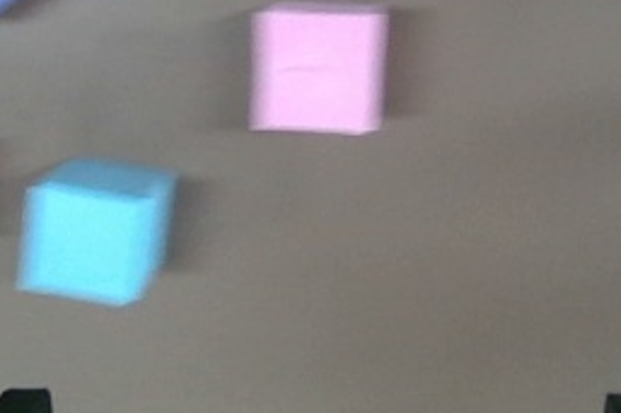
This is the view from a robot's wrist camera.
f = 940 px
width of the pink block @ column 317, row 51 ... 0.067 metres
the pink block @ column 317, row 51 depth (from camera) ... 0.490 metres
